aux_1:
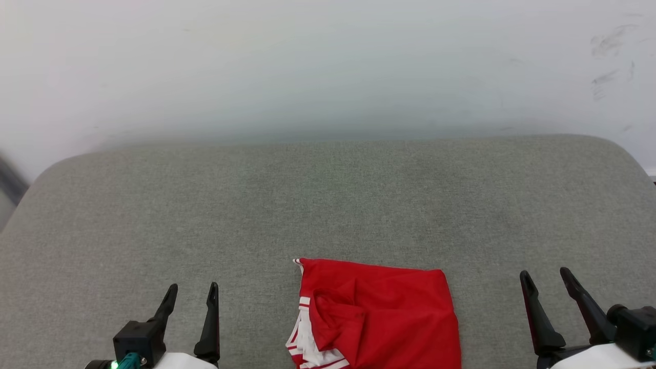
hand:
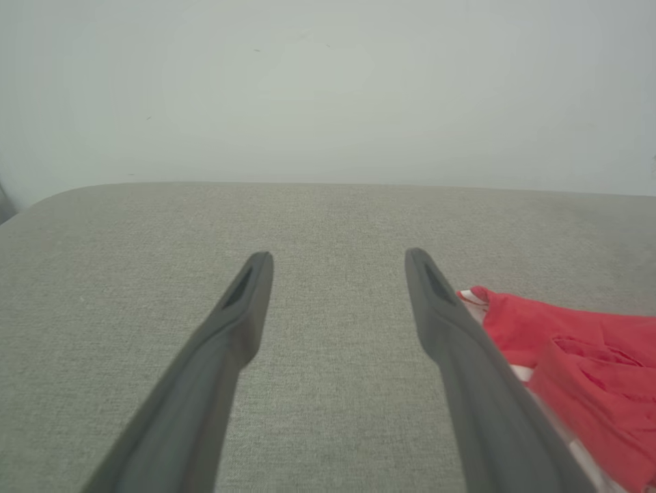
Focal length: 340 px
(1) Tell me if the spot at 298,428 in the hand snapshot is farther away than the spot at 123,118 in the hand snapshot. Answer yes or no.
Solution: no
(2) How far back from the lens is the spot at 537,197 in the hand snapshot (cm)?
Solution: 47.2
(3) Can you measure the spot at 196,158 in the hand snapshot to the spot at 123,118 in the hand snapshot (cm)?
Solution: 14.2
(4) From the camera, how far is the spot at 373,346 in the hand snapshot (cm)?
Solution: 25.4
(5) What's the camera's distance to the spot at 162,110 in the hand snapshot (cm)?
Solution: 63.2
